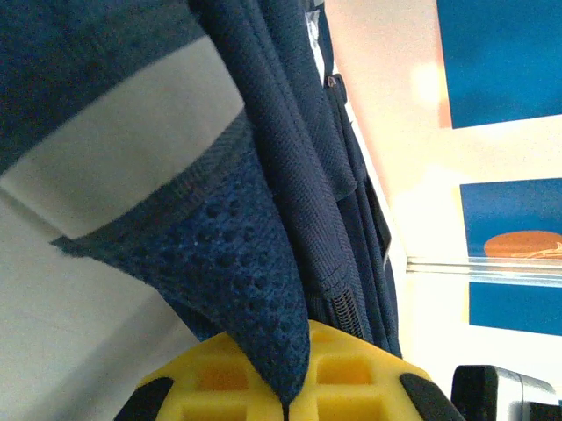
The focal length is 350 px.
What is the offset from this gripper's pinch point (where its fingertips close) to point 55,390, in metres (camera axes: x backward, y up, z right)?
(-0.053, -0.043, -0.099)

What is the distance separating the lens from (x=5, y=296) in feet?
0.436

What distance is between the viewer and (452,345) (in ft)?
2.286

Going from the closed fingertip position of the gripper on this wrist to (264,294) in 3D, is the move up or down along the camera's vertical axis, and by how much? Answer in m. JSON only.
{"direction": "up", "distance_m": 0.021}

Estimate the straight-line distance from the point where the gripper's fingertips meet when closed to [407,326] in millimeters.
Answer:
748

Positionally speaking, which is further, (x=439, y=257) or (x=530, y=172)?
(x=439, y=257)

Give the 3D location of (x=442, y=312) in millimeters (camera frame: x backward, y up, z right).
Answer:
(-742, -222, 348)

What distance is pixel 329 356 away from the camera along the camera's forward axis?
0.233 feet

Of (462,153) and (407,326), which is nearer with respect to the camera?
(462,153)

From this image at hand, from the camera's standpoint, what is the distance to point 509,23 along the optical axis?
1.191 ft

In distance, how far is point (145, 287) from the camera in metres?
0.188

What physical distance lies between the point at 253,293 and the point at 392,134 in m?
0.515

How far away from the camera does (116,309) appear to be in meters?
0.173

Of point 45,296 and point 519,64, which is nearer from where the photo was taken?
point 45,296

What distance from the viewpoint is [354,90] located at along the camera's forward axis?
1.577ft

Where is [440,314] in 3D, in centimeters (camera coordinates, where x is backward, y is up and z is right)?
(-74.1, -22.6, 34.3)

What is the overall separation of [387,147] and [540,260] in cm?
42.5

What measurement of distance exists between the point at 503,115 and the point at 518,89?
39mm

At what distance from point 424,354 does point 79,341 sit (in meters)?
0.715

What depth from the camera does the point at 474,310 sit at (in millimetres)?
717

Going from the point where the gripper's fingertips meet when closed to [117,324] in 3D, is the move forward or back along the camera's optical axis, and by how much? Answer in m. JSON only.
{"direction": "forward", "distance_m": 0.079}

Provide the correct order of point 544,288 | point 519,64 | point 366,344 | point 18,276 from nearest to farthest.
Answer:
point 366,344 < point 18,276 < point 519,64 < point 544,288

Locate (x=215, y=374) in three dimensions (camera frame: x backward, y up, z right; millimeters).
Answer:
(-70, -34, -13)

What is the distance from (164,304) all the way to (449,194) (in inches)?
21.53

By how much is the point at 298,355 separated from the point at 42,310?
133 millimetres

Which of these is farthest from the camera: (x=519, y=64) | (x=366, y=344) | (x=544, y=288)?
(x=544, y=288)

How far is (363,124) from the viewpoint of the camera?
1.717 ft
